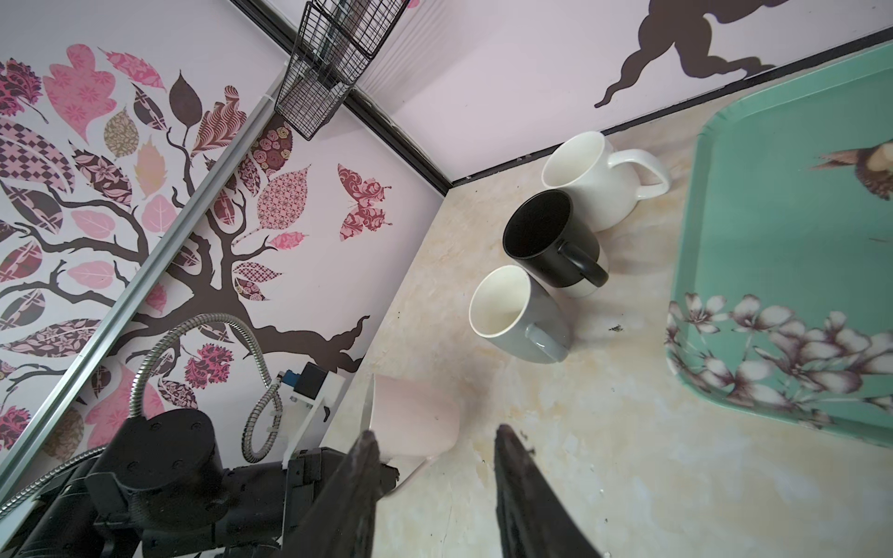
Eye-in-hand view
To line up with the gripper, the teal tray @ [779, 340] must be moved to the left in this image.
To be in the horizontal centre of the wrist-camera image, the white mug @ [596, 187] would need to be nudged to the left.
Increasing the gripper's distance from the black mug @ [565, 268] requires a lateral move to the left.
